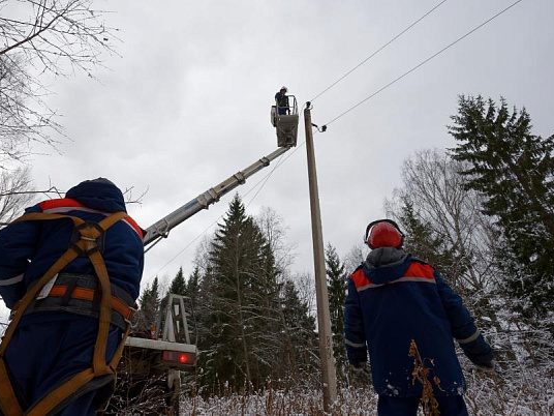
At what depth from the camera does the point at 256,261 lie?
20004mm

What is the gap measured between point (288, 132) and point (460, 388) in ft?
29.8

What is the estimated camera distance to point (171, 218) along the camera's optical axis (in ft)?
25.1

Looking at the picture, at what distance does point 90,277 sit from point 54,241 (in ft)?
1.03

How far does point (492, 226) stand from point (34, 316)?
58.9 feet

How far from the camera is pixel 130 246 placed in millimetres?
1948

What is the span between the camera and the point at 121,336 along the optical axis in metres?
1.80

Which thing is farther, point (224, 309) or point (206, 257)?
point (206, 257)

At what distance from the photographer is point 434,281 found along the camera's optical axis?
260cm

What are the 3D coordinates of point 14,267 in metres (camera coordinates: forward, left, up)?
(1.75, 1.32, -0.30)

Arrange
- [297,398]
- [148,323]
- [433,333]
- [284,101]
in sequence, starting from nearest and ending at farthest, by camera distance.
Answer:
[433,333], [297,398], [148,323], [284,101]

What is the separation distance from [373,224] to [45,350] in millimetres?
2375

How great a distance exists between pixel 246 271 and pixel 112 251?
710 inches

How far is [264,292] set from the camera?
18.5 meters

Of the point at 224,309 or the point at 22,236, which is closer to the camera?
the point at 22,236

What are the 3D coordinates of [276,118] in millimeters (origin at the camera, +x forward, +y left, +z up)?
(10407, 41, 2521)

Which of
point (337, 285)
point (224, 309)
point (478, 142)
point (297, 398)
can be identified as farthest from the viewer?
point (337, 285)

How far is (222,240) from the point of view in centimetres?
2100

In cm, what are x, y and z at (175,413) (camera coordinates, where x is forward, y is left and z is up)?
(396, 112, -225)

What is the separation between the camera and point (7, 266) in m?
1.73

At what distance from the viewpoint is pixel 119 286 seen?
1.80 metres

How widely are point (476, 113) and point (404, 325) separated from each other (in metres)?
14.6
